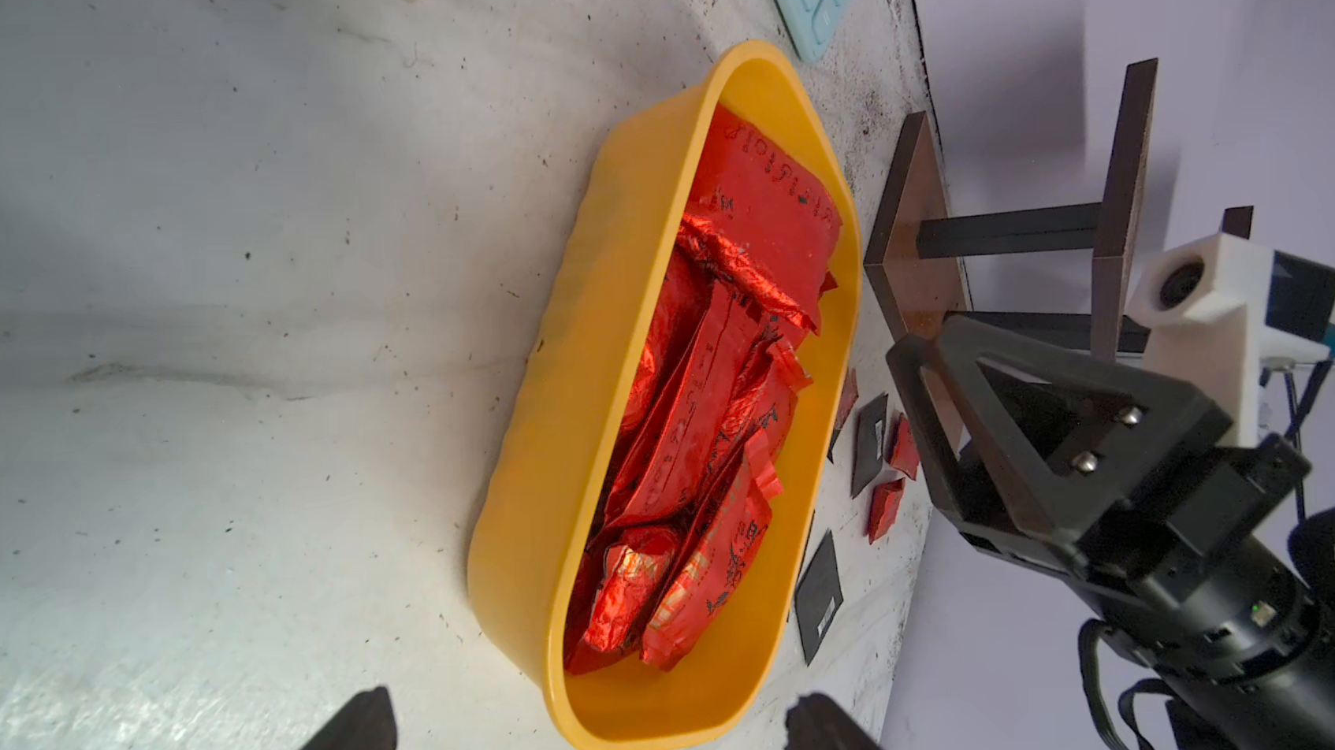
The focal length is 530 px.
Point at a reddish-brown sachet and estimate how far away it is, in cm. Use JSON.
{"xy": [734, 525], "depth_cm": 24.5}
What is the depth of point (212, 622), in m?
0.15
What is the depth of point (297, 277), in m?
0.15
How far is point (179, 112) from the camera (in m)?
0.13
